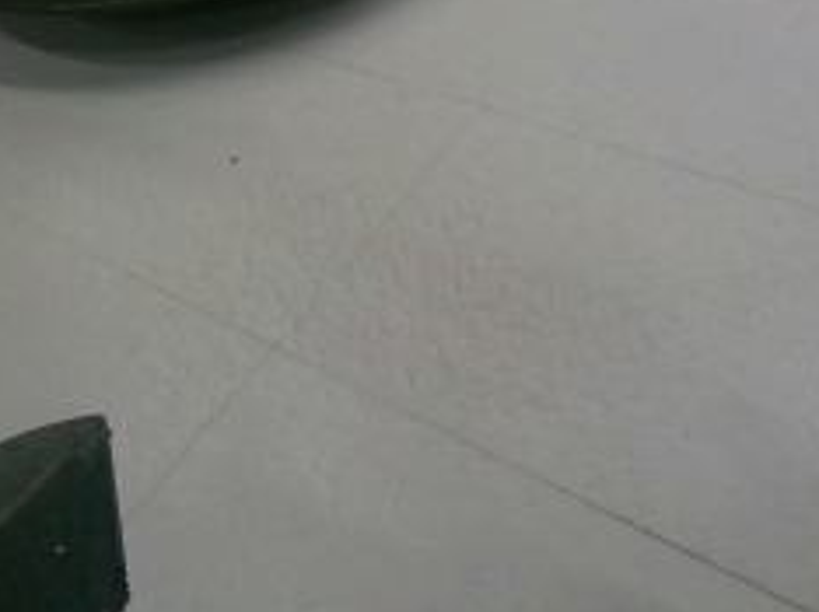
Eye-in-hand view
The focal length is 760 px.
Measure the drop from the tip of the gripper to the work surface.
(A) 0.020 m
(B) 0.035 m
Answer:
(B)
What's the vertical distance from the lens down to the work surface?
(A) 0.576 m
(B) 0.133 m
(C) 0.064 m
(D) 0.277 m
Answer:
(B)
